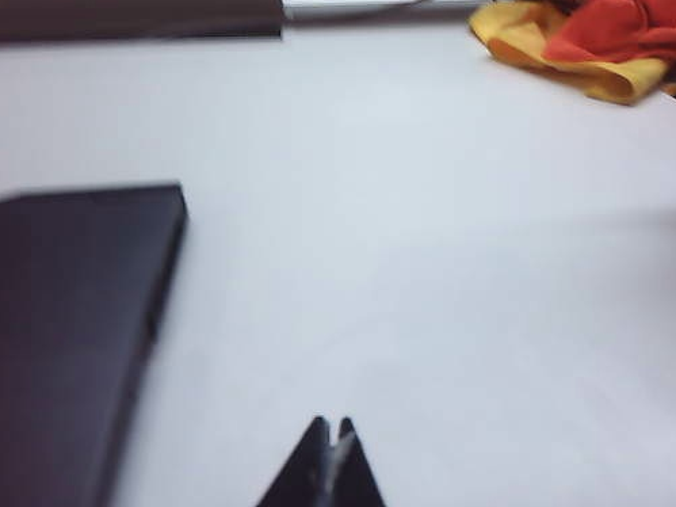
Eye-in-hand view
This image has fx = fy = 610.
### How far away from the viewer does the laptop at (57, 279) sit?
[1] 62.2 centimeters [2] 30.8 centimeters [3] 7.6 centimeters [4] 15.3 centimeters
2

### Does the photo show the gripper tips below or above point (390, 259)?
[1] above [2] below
2

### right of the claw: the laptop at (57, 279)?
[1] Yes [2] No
2

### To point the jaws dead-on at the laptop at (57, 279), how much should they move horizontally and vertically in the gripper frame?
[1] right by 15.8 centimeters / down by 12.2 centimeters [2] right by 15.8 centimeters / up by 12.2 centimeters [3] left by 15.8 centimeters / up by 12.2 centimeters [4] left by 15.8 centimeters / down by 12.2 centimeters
4

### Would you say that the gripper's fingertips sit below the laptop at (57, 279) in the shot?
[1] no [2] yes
2

